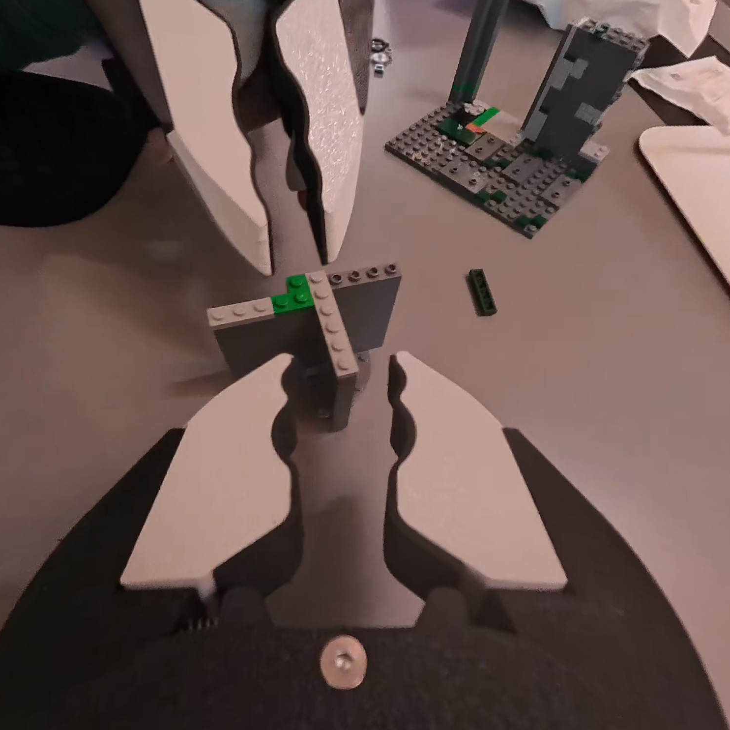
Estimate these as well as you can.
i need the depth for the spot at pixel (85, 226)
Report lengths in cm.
Its depth is about 24.4 centimetres.
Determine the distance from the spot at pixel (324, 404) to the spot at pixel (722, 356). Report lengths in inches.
About 9.3 inches apart.
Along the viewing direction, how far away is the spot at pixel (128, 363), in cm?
Looks like 20.3 centimetres.
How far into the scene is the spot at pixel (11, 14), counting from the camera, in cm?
It's about 21.7 centimetres away.
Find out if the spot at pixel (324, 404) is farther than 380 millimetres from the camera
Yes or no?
no
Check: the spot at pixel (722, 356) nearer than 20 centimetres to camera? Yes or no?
no
